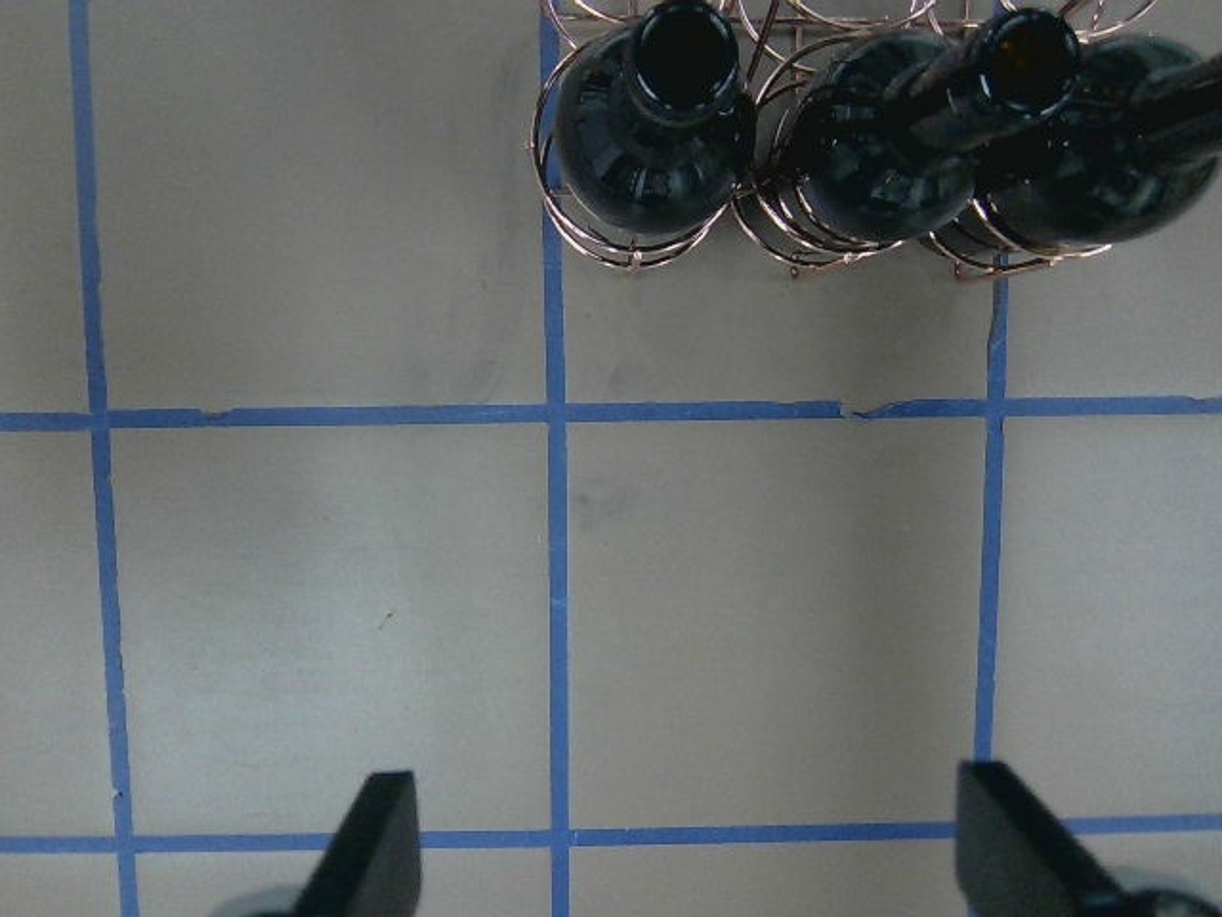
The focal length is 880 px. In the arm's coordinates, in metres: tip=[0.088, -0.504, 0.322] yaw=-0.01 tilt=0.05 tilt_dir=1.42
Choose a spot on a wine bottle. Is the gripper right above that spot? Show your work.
Wine bottle: at (655, 115)
Where the gripper would land: (635, 542)
Error right in the picture ≈ 0.001 m
Error up in the picture ≈ 0.142 m
Picture right, in the arm's axes = (cos(yaw), sin(yaw)) = (cos(-0.01), sin(-0.01)) = (1.000, -0.010)
Picture up, in the arm's axes = (-sin(yaw), cos(yaw)) = (0.010, 1.000)
Move = error right · picture right + error up · picture up = 0.001 · (1.000, -0.010) + 0.142 · (0.010, 1.000) = (0.002, 0.142) m
Target = tip + move = (0.088, -0.504) + (0.002, 0.142) = (0.090, -0.362) m
Length of the move = √(0.002² + 0.142²) = 0.142 m
Lined up (within 0.02 m)? 0.142 ≥ 0.02, so no
